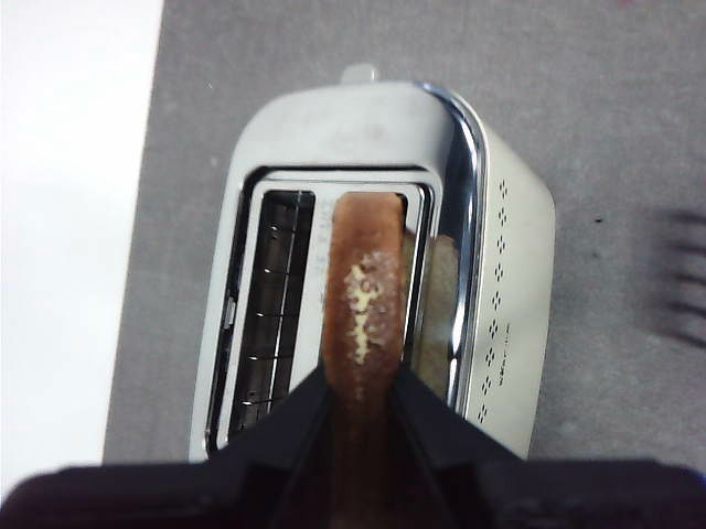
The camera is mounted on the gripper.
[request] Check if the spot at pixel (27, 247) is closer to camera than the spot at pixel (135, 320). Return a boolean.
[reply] True
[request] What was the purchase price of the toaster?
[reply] The price of the toaster cannot be determined from the photo.
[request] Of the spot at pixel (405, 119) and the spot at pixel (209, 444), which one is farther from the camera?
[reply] spot at pixel (209, 444)
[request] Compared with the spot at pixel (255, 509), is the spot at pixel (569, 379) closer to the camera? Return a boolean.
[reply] False
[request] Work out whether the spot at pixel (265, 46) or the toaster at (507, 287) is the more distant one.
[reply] spot at pixel (265, 46)
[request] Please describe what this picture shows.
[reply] A gripper holds a slice of bread above a cream and silver two-slot toaster on a grey surface, viewed from above.
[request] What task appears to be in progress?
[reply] Inserting or removing bread from a toaster.
